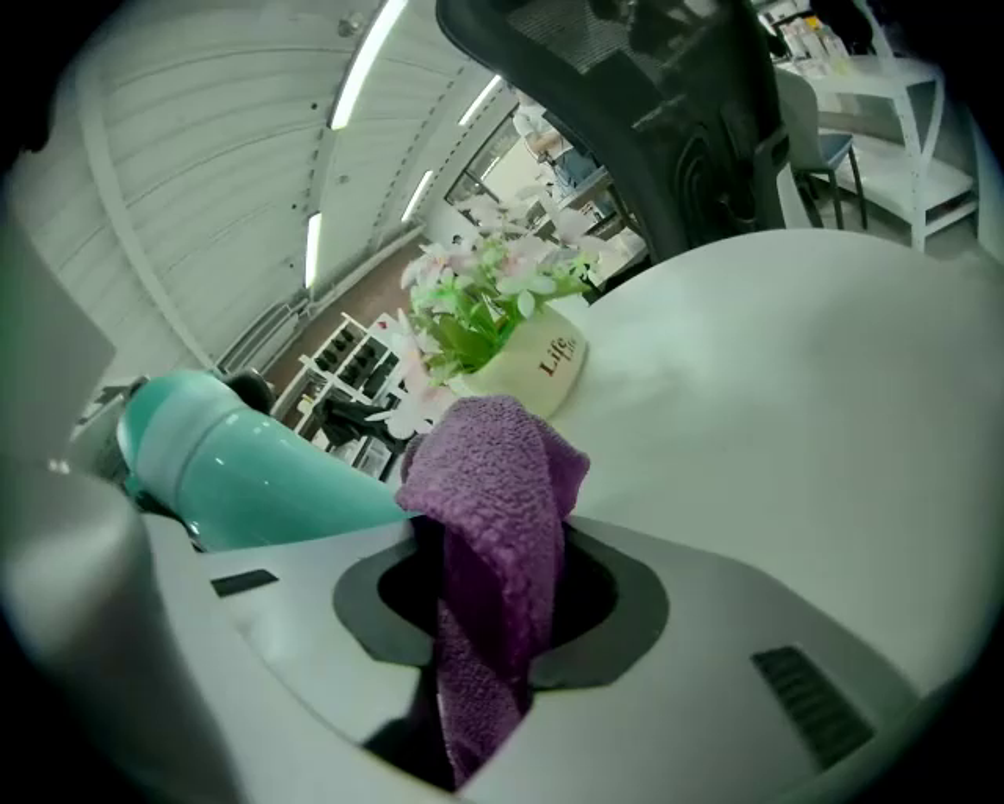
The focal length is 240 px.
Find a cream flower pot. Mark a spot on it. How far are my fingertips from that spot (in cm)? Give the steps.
Where the fingertips would meet: at (489, 505), depth ≈ 10.7 cm
Cream flower pot: at (538, 365), depth ≈ 19.5 cm
Ahead = object depth - fingertip depth = 19.5 - 10.7 = 8.8 cm
Right of the fingertips ≈ 3.6 cm
Down from the fingertips ≈ -7.7 cm
Distance = √(ahead² + right² + down²) = √(8.8² + 3.6² + (-7.7)²) = 12.2 cm
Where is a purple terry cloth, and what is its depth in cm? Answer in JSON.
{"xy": [493, 473], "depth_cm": 7.7}
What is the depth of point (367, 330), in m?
3.469
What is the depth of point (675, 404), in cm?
12.6
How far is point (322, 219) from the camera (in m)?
2.243
